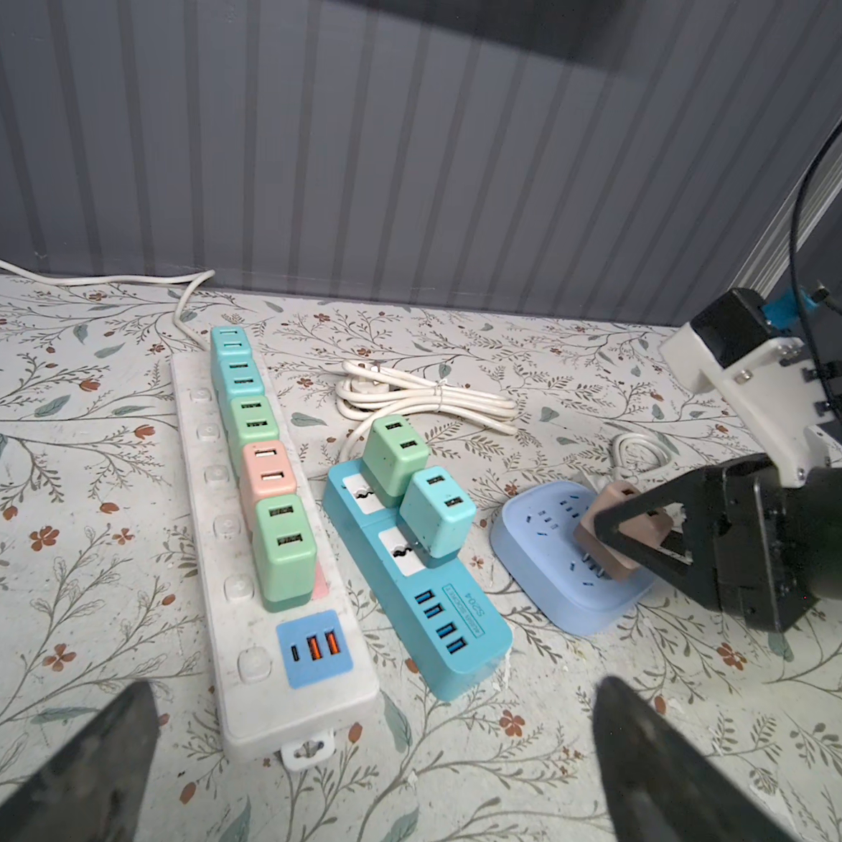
Query: Reading the objects left to right like words in a sentence, does the plug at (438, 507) come before or after the white power strip at (275, 716)?
Result: After
Query: If the wrist camera were rolled a half turn about its viewing axis before the shot, which side of the white power strip at (275, 716) would the plug appear on, left or right?
Result: Left
